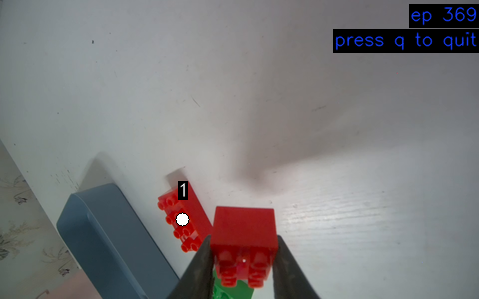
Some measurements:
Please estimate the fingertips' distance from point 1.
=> 91 millimeters
